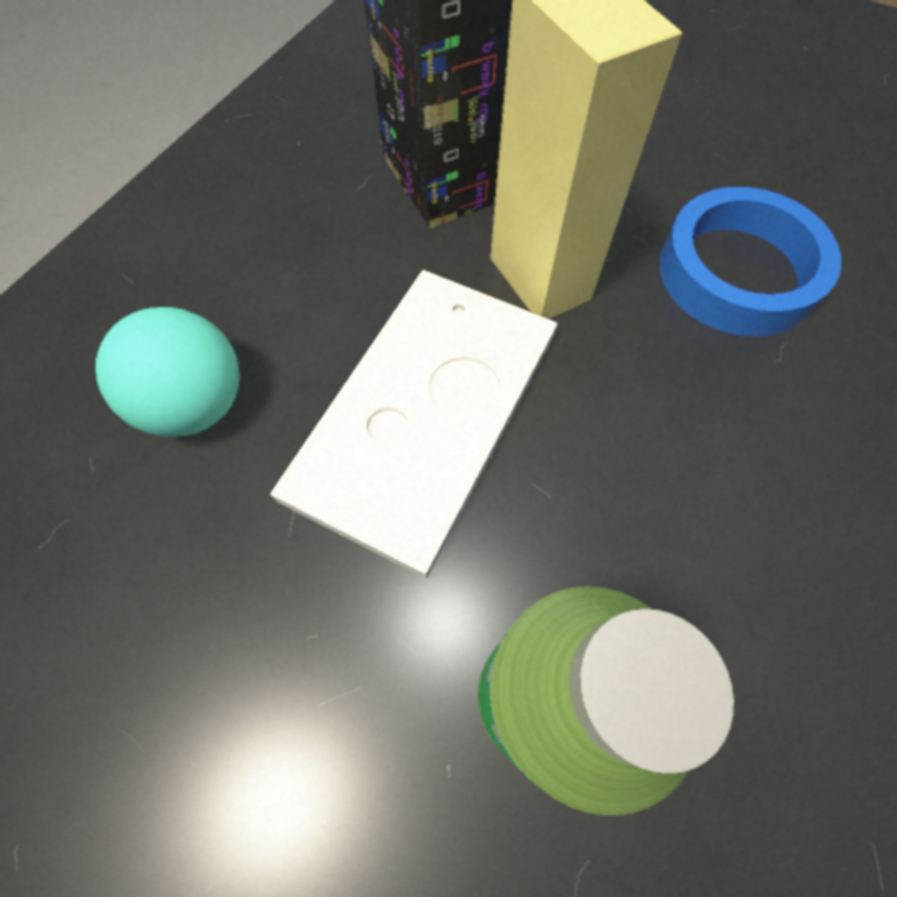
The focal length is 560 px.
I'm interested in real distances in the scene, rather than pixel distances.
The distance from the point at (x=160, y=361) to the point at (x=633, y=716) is 24.7 centimeters.
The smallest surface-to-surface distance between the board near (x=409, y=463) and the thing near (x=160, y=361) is 4.5 centimeters.
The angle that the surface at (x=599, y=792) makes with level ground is 63 degrees.
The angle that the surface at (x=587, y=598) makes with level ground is 63 degrees.
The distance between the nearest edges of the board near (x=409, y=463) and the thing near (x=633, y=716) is 4.7 centimeters.
